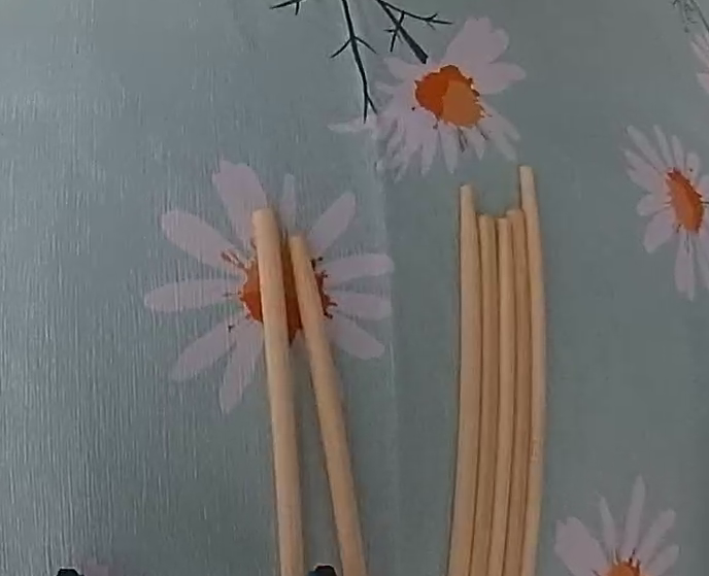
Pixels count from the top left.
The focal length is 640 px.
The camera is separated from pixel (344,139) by 154 millimeters.
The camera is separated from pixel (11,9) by 129 millimeters.
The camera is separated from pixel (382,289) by 149 millimeters.
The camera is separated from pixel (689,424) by 188 millimeters.
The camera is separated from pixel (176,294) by 129 millimeters.
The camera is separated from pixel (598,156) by 191 millimeters.
